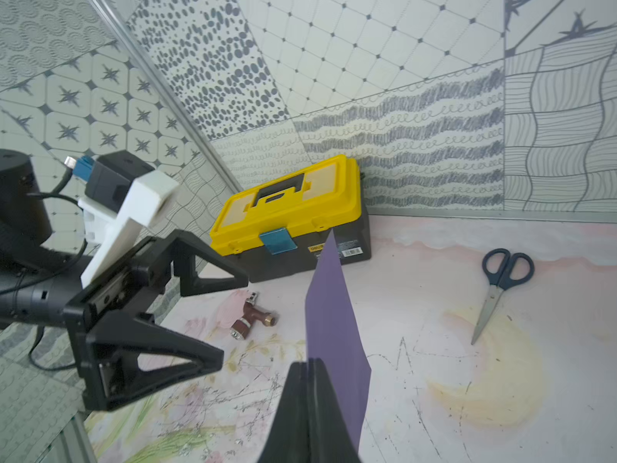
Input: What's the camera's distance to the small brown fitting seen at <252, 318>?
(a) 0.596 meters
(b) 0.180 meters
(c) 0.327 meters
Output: (a) 0.596 meters
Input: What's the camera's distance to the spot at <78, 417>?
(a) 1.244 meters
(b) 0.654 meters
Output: (b) 0.654 meters
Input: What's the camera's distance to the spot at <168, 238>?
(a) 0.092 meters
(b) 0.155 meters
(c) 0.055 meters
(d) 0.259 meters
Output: (d) 0.259 meters
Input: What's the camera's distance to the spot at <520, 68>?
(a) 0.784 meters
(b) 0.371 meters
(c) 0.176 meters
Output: (b) 0.371 meters
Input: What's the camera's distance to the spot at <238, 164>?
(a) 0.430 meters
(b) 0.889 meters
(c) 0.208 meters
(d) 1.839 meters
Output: (b) 0.889 meters
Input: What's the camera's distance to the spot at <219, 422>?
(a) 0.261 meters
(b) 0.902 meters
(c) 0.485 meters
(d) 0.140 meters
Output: (c) 0.485 meters
